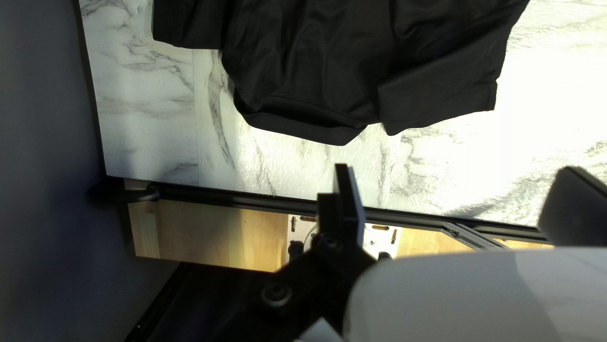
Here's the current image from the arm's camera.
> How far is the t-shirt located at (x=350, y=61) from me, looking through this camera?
17.6 in
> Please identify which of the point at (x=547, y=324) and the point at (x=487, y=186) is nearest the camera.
The point at (x=547, y=324)
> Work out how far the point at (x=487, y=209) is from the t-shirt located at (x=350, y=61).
12.2 in
